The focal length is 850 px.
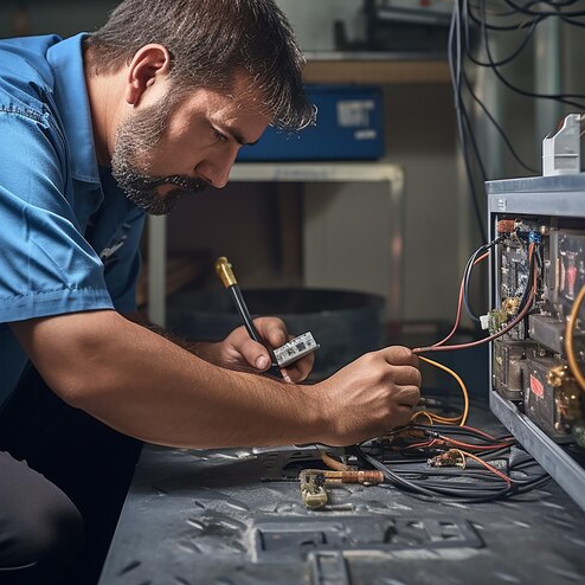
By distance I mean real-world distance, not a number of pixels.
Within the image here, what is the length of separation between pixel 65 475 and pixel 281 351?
0.45 metres

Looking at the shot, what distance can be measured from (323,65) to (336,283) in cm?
96

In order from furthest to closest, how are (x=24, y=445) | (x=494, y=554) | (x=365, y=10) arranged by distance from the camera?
(x=365, y=10) > (x=24, y=445) > (x=494, y=554)

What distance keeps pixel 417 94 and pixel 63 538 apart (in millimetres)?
2452

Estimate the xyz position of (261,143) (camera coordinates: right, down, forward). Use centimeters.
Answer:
(-9, -41, 235)

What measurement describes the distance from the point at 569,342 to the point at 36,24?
120 inches

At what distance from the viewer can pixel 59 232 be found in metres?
0.92

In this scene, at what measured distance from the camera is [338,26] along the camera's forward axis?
2336 mm

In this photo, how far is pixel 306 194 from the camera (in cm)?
308

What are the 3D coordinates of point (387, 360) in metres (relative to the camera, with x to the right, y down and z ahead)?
(0.12, 0.09, 1.10)

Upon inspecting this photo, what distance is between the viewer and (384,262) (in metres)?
3.13

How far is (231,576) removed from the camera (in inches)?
29.2

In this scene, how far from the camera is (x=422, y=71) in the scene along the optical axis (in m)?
2.47

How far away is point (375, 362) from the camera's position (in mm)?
1084

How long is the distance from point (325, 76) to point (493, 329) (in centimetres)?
161

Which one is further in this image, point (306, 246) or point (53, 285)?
point (306, 246)

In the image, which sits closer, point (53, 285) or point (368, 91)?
point (53, 285)

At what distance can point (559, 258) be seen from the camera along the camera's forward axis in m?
0.95

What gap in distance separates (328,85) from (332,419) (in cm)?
161

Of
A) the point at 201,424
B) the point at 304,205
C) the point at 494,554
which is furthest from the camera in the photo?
the point at 304,205

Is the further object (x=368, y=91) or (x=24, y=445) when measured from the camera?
(x=368, y=91)

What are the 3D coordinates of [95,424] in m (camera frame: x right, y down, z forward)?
(-0.34, 0.23, 1.45)

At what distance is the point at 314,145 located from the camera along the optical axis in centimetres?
235
